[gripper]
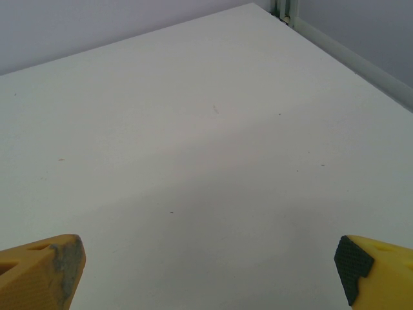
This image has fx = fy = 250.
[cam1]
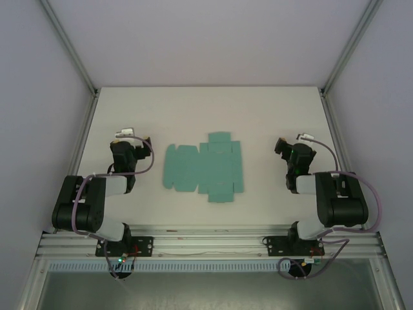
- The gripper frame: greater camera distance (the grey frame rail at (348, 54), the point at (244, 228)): grey frame rail at (348, 54)
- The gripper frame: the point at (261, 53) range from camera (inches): 12.5
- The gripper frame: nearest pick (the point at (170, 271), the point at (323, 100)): point at (170, 271)
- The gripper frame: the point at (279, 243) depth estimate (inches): 6.4
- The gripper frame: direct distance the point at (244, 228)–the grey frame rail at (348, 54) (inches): 11.7
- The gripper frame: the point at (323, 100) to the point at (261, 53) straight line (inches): 4.4
